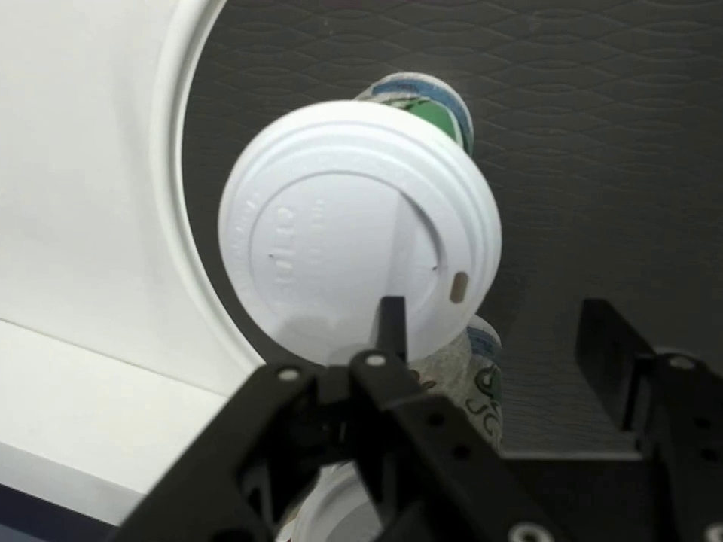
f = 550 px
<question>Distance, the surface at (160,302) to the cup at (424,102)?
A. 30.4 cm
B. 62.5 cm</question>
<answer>A.</answer>
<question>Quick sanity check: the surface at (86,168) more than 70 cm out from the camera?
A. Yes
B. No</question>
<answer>B.</answer>
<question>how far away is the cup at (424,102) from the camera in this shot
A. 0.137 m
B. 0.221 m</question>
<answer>B.</answer>
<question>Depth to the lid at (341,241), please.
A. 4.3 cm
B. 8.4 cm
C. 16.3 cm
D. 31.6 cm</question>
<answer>C.</answer>
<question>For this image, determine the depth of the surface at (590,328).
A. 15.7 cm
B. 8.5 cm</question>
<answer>A.</answer>
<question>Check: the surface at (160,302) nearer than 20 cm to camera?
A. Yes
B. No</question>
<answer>B.</answer>
